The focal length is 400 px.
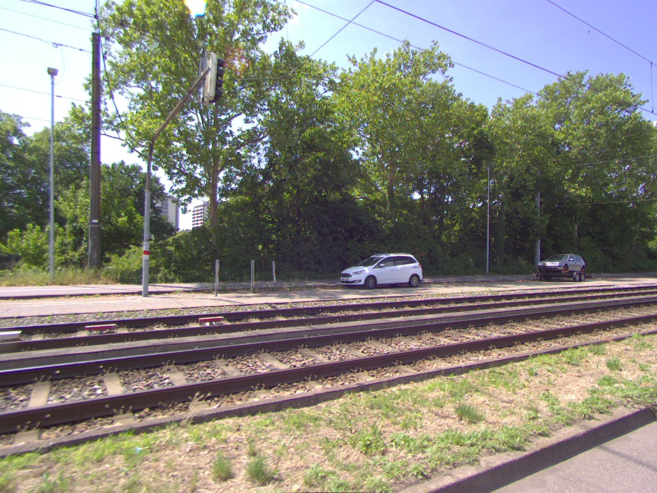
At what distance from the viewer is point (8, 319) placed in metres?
7.92

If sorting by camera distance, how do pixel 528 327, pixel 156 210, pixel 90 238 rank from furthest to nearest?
pixel 156 210
pixel 90 238
pixel 528 327

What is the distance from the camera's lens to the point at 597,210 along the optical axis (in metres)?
41.8

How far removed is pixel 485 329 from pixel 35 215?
76.9 meters

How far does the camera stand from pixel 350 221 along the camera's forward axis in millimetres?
25377

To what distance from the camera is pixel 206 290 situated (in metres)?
15.7

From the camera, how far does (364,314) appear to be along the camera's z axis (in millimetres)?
9254

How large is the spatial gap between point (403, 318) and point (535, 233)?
111ft

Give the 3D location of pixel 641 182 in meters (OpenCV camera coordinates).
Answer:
(38.81, -7.65, 50.10)

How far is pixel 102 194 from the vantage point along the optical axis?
1964 cm

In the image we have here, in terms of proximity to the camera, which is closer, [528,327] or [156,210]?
[528,327]

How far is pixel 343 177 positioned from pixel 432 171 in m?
10.4

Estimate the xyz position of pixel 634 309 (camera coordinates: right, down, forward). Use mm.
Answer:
(8304, 1656, 10939)

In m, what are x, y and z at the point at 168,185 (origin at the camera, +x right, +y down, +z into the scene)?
(-8.09, -2.98, 20.51)

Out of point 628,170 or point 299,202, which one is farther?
point 628,170

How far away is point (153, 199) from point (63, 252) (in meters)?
62.8

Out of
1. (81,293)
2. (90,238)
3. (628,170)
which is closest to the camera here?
(81,293)

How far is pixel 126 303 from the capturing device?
10.9 meters

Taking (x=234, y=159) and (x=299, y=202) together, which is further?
(x=299, y=202)

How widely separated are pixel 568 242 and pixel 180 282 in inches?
1426

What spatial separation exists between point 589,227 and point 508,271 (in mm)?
17872

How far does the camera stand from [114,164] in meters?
73.4

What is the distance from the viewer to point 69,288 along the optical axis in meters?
14.8
